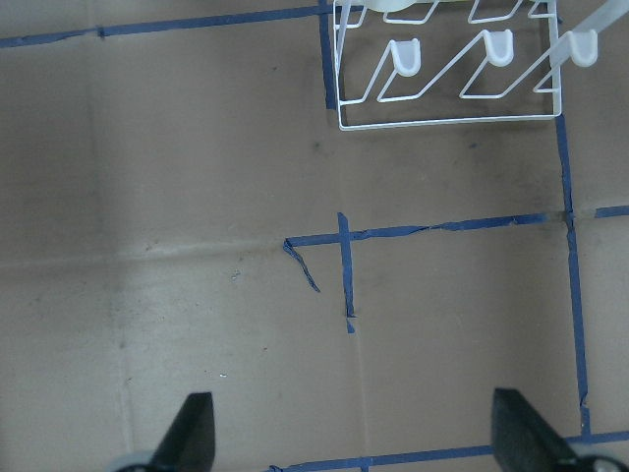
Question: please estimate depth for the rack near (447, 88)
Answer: Approx. 481 millimetres.

